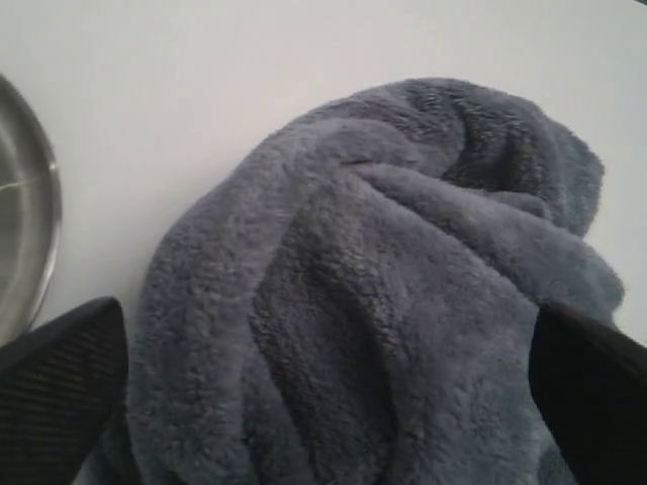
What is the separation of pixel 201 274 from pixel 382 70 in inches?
9.08

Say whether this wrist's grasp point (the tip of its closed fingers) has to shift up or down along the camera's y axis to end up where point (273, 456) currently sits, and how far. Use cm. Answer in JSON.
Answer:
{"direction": "down", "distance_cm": 4.1}

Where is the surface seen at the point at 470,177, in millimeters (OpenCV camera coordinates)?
(70, -21, 237)

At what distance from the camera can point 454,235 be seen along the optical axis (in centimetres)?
17.7

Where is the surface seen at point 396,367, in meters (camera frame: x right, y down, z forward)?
(0.023, 0.046, 0.158)

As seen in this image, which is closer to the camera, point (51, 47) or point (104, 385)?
point (104, 385)

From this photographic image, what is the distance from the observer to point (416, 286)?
16.3 cm

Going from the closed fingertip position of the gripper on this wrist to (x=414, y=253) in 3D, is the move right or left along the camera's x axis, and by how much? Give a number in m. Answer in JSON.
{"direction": "right", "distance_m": 0.029}

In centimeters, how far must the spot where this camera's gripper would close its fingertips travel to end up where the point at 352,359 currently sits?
5.0

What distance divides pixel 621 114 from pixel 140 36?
32.7 centimetres

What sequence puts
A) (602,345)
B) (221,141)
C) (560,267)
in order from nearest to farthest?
1. (602,345)
2. (560,267)
3. (221,141)

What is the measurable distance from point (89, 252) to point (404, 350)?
188 mm

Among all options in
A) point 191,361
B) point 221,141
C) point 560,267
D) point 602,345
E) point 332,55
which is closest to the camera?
point 602,345

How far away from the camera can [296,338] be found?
168mm

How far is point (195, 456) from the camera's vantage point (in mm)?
152

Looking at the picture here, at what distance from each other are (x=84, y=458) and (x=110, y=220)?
19.0 centimetres

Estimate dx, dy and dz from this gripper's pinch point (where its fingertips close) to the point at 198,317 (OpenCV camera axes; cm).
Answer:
(-3.9, -0.5, 2.8)

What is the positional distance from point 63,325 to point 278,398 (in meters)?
0.084

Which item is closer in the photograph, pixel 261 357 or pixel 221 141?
pixel 261 357

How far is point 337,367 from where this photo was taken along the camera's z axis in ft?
0.548

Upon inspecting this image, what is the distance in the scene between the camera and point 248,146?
0.303 meters

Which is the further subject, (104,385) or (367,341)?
(367,341)

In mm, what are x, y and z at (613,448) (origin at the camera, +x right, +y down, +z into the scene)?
(52, 41, 90)

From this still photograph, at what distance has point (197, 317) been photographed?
5.85 inches

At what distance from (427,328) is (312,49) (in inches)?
9.18

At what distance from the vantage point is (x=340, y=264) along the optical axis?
6.53 inches

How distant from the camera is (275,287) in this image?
0.171 meters
